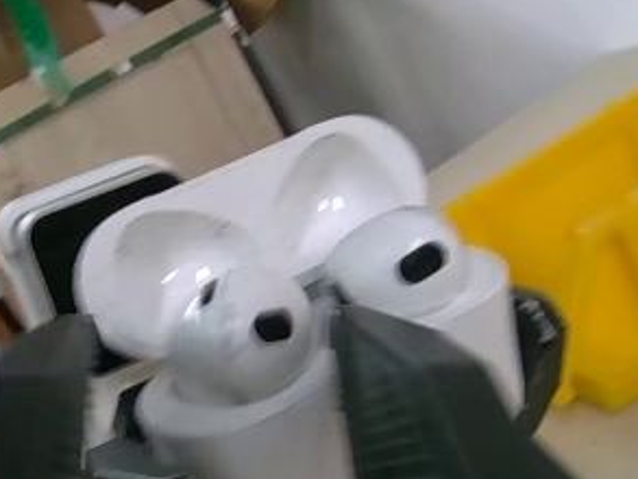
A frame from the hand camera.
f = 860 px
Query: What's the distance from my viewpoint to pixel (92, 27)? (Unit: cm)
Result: 105.5 cm
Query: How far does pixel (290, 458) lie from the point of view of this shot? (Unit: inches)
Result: 4.2 in
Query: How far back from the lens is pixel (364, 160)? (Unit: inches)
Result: 5.0 in
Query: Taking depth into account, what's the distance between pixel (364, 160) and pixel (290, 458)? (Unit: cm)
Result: 4.4 cm
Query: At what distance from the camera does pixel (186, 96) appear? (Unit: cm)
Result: 108.2 cm
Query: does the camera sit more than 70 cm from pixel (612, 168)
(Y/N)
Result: N
